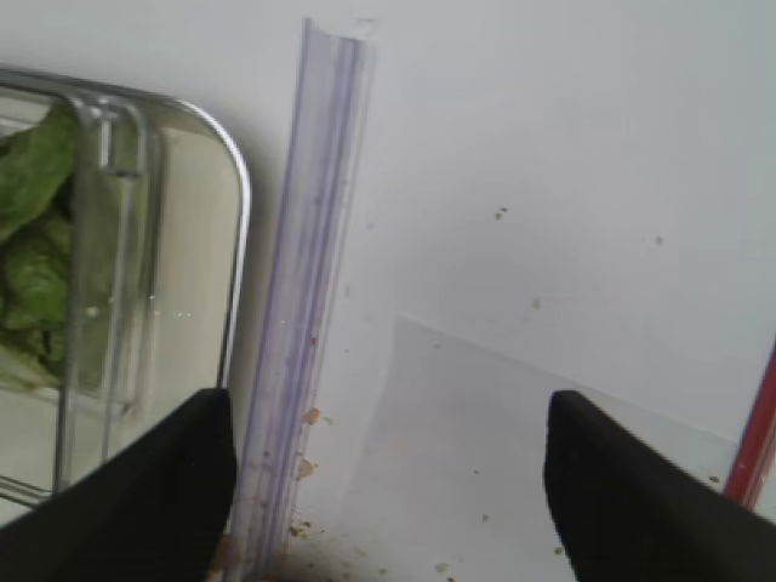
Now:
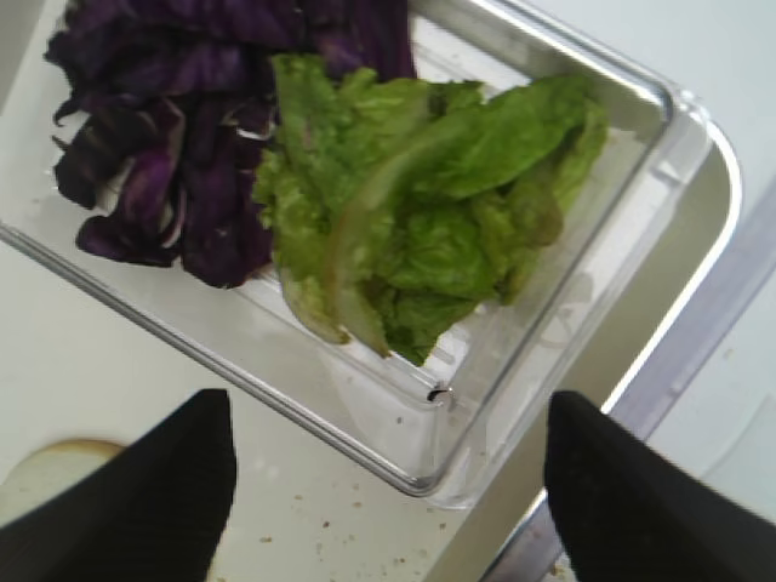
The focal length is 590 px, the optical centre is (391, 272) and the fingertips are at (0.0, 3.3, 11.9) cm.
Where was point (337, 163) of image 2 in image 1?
out of view
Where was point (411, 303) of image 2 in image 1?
[57, 336]
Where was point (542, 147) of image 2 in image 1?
[62, 173]
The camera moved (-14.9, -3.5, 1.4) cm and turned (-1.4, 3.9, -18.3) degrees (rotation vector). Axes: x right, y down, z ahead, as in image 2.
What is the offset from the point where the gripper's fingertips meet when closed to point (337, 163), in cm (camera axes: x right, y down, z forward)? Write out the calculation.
Same point in image 1: out of view, so can't triangulate
Depth by eye ≈ 18.3 cm
Right of the camera = (x - centre x) × depth / focal length = (337 - 391) × 18.3 / 590 = -1.7 cm
Down from the camera = (y - centre y) × depth / focal length = (163 - 272) × 18.3 / 590 = -3.4 cm
Offset = (right, down, depth) - fingertips = (-1.7, -3.4, 18.3) - (0.0, 3.3, 11.9) = (-1.7, -6.7, 6.4) cm
Would the fingertips close on that exact spot? no
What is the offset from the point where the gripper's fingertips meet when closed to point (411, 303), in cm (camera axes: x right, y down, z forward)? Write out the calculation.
Same point in image 1: (57, 336)
Lens distortion: small
Without the rotation = (57, 336) rotated by (1.4, -3.9, 18.3) degrees = (1, 205)
Parallax in x = 1 - 411 = -410 px
Pixels from centre = 1 - 391 = -390 px
Depth = (focal length × move right - pixels from centre × move ahead) / parallax = (590 × (-14.9) - (-390) × 1.4) / (-410) = (-8791 - (-546)) / (-410) = -8245 / (-410) = 20.1 cm
Right of the camera = (x - centre x) × depth / focal length = (411 - 391) × 20.1 / 590 = 0.7 cm
Down from the camera = (y - centre y) × depth / focal length = (303 - 272) × 20.1 / 590 = 1.1 cm
Offset = (right, down, depth) - fingertips = (0.7, 1.1, 20.1) - (0.0, 3.3, 11.9) = (0.7, -2.2, 8.2) cm
Would the fingertips close on that exact spot? no
